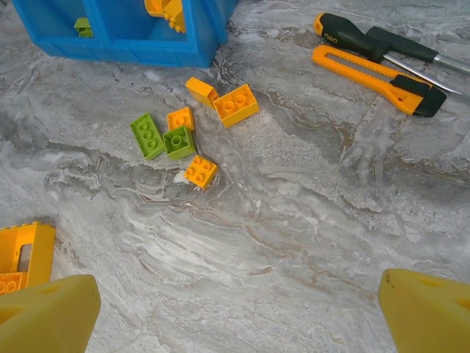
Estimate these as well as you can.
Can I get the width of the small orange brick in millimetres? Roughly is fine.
Width-wise, the small orange brick comes in at 34 mm.
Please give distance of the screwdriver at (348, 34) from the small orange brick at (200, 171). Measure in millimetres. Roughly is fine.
Taking depth into account, the screwdriver and the small orange brick are 235 mm apart.
